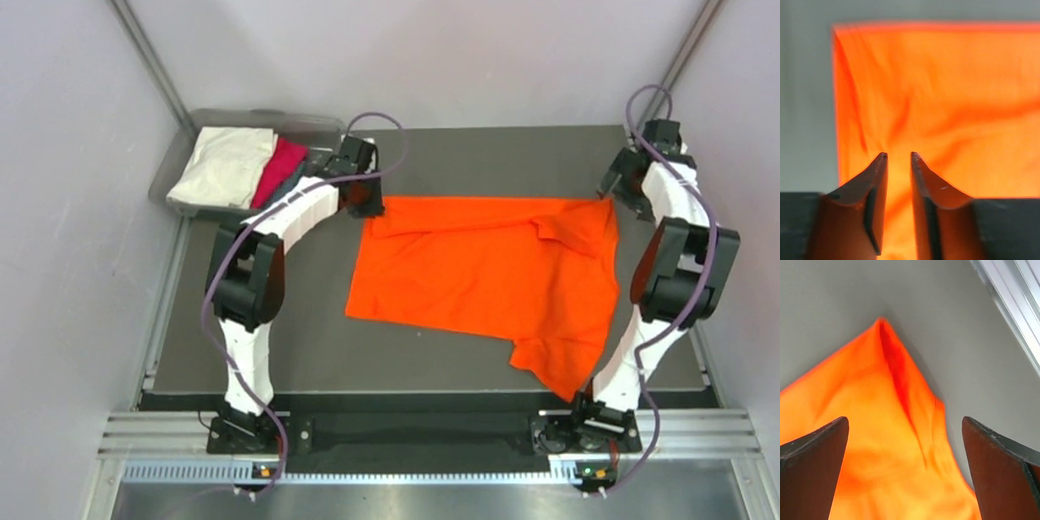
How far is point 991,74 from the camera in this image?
22.4 centimetres

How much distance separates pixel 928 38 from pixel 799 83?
0.122m

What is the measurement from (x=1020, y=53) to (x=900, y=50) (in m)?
0.130

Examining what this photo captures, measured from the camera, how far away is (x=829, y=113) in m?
0.188

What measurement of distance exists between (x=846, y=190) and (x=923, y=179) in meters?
0.034

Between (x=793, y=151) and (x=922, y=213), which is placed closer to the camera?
(x=922, y=213)

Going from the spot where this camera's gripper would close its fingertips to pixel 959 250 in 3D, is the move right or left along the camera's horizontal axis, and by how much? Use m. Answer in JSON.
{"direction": "right", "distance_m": 0.017}

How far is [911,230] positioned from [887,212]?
0.043 m

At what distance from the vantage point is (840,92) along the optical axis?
186mm

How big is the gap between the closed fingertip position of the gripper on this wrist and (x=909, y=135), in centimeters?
7.0

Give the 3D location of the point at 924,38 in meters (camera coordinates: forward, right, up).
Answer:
(0.194, 0.013, 0.084)

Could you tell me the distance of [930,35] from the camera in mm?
195

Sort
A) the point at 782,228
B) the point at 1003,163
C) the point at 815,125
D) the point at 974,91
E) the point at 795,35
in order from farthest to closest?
the point at 1003,163
the point at 974,91
the point at 815,125
the point at 795,35
the point at 782,228

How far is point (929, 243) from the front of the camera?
0.062 m

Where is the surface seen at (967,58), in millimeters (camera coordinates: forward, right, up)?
(211, 57, 70)

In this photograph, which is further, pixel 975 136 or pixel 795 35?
pixel 975 136

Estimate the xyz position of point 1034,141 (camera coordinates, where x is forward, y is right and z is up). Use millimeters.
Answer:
(268, 153, -14)

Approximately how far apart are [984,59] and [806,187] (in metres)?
0.219

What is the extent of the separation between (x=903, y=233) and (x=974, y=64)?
0.203 m

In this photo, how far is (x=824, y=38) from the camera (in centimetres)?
17.0

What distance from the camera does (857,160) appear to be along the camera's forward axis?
20.9cm

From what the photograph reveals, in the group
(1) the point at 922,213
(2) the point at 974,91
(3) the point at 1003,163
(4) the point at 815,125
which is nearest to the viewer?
(1) the point at 922,213

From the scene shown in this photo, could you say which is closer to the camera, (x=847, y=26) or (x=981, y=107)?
(x=847, y=26)

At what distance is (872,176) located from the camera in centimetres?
9.7

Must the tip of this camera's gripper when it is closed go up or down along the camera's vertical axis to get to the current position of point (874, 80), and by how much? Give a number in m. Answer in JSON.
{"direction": "up", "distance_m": 0.065}

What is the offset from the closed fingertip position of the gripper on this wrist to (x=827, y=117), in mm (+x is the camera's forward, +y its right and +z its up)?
(40, -67, 31)

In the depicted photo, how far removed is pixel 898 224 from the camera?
24.4 cm
